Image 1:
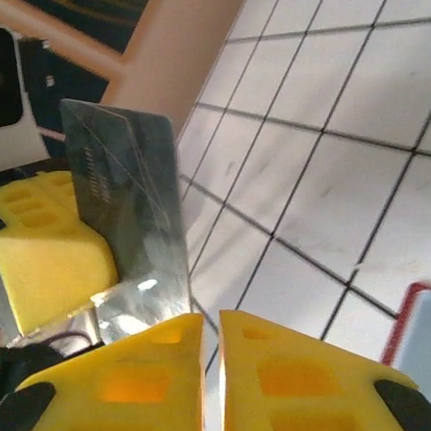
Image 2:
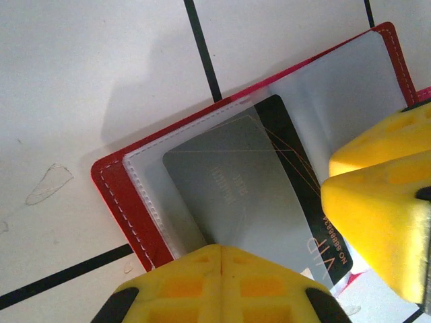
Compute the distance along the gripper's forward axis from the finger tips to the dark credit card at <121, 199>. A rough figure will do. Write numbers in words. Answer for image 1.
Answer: Three centimetres
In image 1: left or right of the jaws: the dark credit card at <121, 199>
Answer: Left
